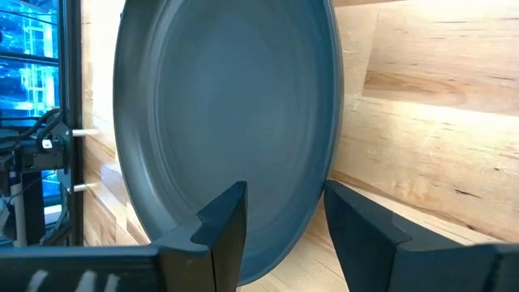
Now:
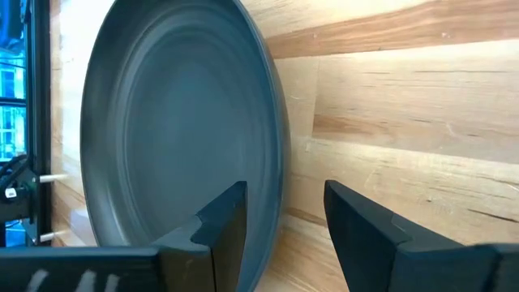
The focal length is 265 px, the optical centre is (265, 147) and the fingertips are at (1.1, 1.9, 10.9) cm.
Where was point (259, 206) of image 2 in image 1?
[296, 174]
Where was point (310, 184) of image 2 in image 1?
[357, 146]
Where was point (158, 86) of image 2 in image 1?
[192, 39]
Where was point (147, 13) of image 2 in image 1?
out of view
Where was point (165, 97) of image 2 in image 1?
[200, 51]
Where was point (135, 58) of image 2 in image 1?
[170, 8]
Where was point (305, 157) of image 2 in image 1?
[351, 117]
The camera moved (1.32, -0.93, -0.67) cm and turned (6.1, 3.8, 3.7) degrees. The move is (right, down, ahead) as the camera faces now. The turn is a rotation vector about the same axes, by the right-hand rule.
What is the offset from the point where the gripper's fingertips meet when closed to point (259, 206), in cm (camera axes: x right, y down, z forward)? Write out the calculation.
Match in image 1: (296, 174)
Lens distortion: small
Corrected for the turn = (296, 174) rotated by (-6.1, -3.8, -3.7) degrees = (281, 201)
Parallax in x = 281 − 259 = 22 px
Pixels from centre = 281 − 265 = 16 px
Depth = (focal length × move right − pixels from centre × move ahead) / parallax = (265 × 1.32 − 16 × (-0.67)) / 22 = (349.8 − (-10.72)) / 22 = 360.52 / 22 = 16.4 cm
Right of the camera = (x − centre x) × depth / focal length = (259 − 265) × 16.4 / 265 = -0.4 cm
Down from the camera = (y − centre y) × depth / focal length = (206 − 147) × 16.4 / 265 = 3.7 cm
Offset = (right, down, depth) − fingertips = (-0.4, 3.7, 16.4) − (1.1, 1.9, 10.9) = (-1.5, 1.8, 5.5) cm
Would closing now pinch that exact spot? no
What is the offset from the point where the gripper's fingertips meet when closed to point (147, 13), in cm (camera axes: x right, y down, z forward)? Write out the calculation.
Match in image 1: out of view, so can't triangulate
Depth ≈ 21.6 cm
Right of the camera ≈ -9.7 cm
Down from the camera ≈ -11.1 cm
Offset = (right, down, depth) − fingertips = (-9.7, -11.1, 21.6) − (1.1, 1.9, 10.9) = (-10.8, -13.0, 10.7) cm
Would closing now pinch that exact spot? no
